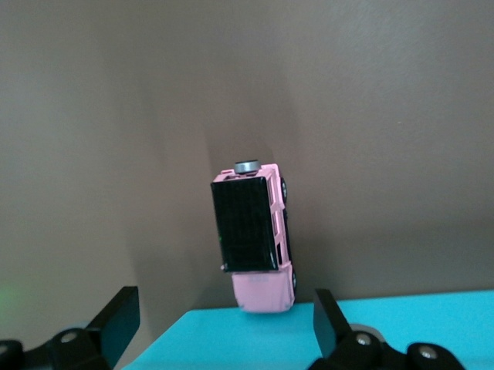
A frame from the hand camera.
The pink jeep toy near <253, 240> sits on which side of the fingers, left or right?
Right
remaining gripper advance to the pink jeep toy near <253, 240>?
Approximately 5.5 cm
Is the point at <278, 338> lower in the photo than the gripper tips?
Yes
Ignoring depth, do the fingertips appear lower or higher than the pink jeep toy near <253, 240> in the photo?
Lower
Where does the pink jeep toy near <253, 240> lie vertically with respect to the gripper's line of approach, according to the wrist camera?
1.4 cm up
